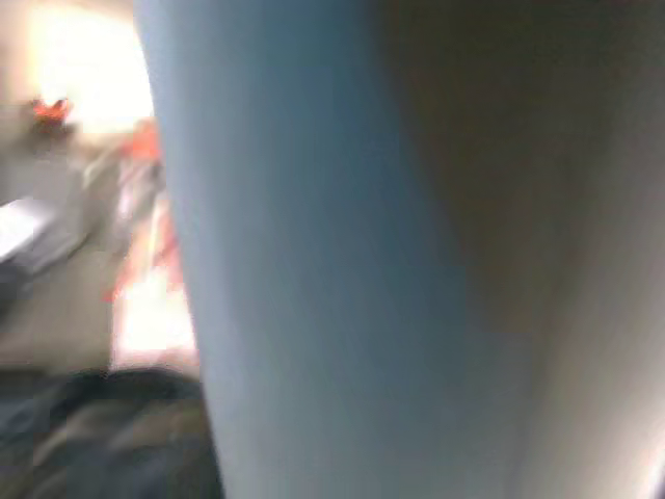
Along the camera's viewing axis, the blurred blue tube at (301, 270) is 6 centimeters out.
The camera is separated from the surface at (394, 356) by 6 centimeters.
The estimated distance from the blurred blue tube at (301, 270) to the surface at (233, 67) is 3 centimeters.
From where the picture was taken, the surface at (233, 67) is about 5 centimeters away.
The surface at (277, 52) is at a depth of 5 centimeters.
